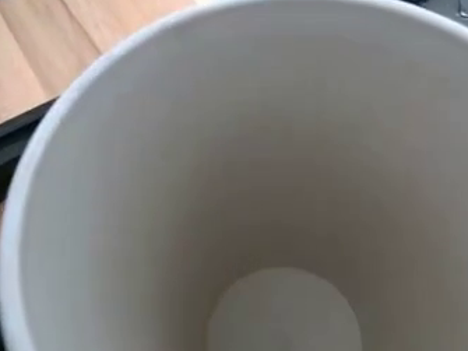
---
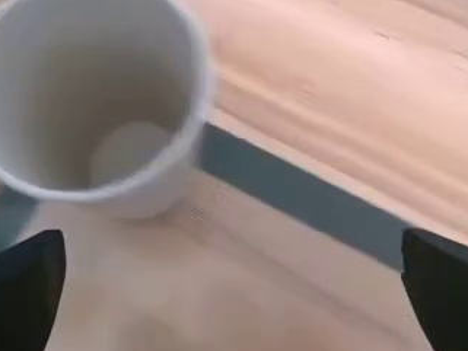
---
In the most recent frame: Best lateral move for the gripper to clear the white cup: right.
